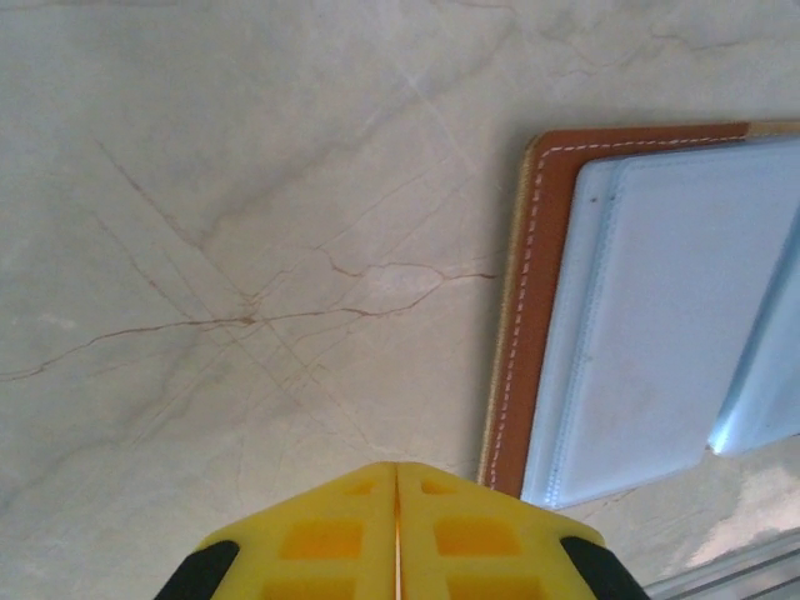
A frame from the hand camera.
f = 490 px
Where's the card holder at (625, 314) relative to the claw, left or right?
For the card holder at (625, 314), it's right.

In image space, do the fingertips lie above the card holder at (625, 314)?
No.

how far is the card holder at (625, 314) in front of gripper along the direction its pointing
Roughly 2.9 centimeters.

